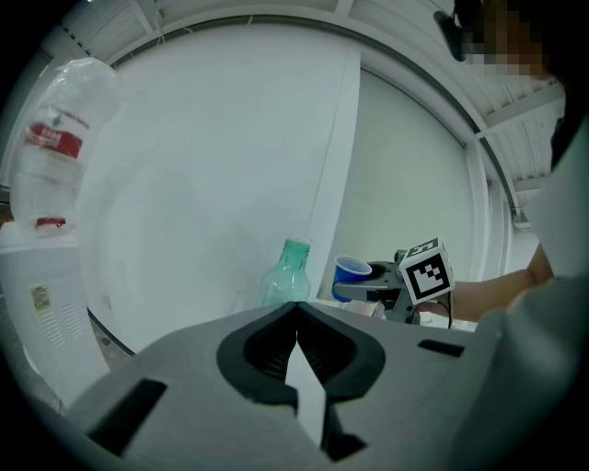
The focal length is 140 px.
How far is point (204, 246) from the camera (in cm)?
42.6
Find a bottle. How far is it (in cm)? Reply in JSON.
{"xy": [289, 273], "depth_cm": 31.3}
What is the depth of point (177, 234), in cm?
41.5
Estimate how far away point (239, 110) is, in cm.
42.6
